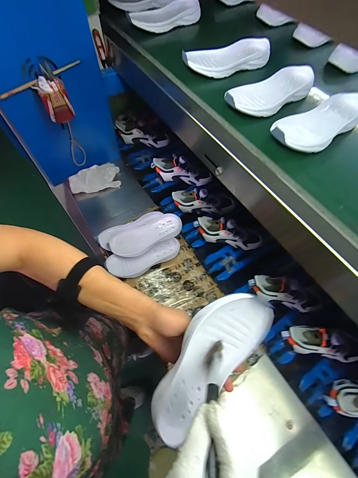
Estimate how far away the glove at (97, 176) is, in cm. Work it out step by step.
Edge pixels: (68, 183), (119, 172)
Actual size ≈ 18.9 cm
Size in pixels = √((119 - 68)² + (183 - 172)²) = 52 px
Focal length ≈ 230 px
Distance from the camera = focal length · actual size / size in pixels = 230 · 18.9 / 52 = 83.6 cm
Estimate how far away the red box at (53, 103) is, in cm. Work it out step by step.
Edge pixels: (40, 76), (67, 123)
Actual size ≈ 13.9 cm
Size in pixels = √((67 - 40)² + (123 - 76)²) = 54 px
Distance from the camera = focal length · actual size / size in pixels = 230 · 13.9 / 54 = 59.2 cm
